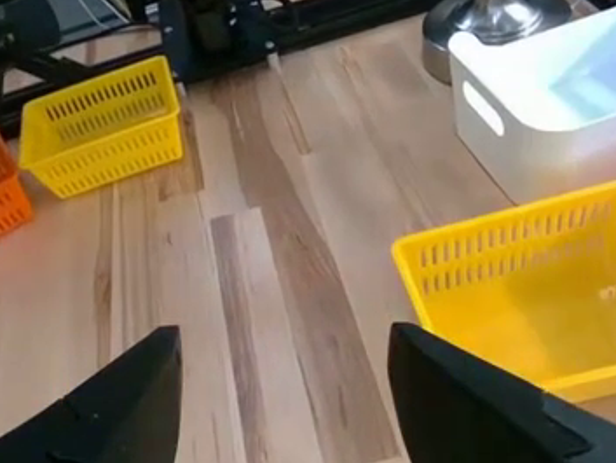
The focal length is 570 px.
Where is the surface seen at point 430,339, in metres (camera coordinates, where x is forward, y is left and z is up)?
(0.099, -0.020, -0.019)

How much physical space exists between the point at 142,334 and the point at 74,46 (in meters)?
0.523

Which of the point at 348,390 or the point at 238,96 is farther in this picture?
the point at 238,96

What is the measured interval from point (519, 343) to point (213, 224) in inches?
9.83

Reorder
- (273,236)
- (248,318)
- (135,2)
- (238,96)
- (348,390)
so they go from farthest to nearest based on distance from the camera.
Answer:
(135,2) → (238,96) → (273,236) → (248,318) → (348,390)

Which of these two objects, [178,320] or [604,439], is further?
[178,320]

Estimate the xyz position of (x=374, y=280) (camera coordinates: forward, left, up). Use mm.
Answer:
(412, -46, -35)

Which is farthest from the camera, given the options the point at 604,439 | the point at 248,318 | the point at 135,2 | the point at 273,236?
the point at 135,2

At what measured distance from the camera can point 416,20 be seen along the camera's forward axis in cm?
64.5

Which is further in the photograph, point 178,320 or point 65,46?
point 65,46

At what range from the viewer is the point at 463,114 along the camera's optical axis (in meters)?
0.471

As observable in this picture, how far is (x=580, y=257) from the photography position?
38.6 cm

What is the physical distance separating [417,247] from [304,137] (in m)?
0.213

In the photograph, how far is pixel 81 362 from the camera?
397 mm

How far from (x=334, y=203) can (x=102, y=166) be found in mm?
222

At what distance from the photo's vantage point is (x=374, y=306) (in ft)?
1.300

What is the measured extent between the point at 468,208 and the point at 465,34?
13.5 cm

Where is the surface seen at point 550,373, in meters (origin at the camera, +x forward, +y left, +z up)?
(0.344, -0.139, -0.083)

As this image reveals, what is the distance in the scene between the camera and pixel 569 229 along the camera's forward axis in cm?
37.5

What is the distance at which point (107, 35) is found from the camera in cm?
75.8

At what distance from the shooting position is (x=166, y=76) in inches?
22.42

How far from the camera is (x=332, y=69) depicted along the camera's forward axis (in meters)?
0.606

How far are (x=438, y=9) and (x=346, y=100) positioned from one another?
0.124 metres
